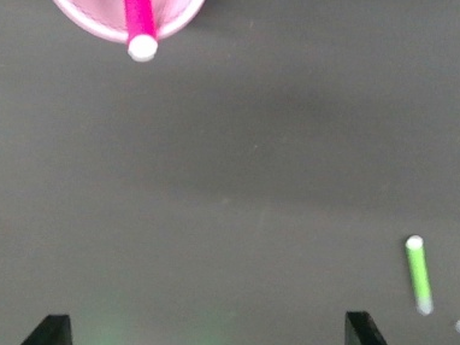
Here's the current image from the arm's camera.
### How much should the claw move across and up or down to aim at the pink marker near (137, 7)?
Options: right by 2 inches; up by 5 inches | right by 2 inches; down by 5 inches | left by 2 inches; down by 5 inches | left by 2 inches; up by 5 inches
left by 2 inches; up by 5 inches

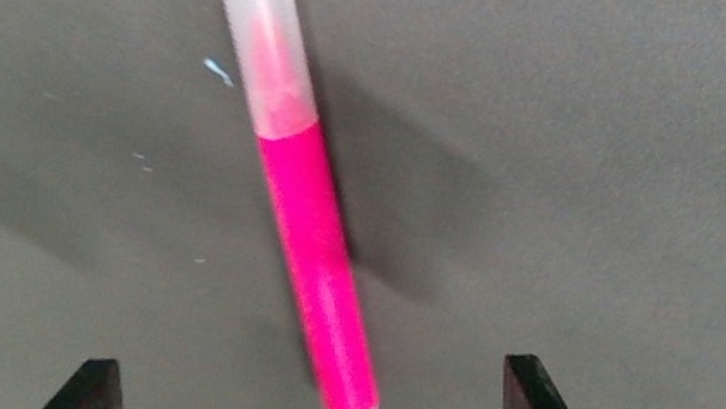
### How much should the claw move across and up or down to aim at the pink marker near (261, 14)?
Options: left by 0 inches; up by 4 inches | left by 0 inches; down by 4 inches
left by 0 inches; up by 4 inches

